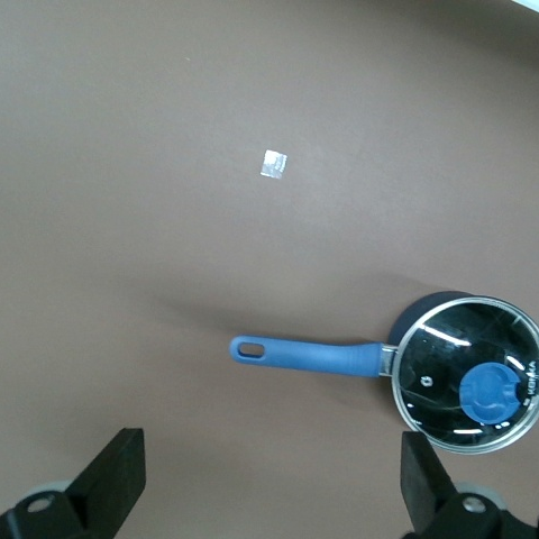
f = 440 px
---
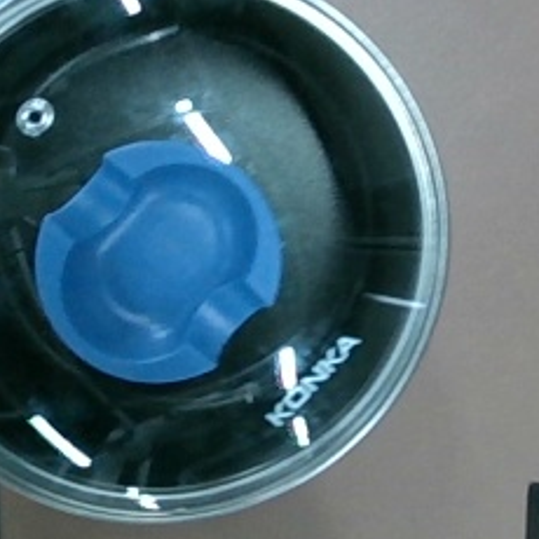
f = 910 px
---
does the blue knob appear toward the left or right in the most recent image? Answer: Left
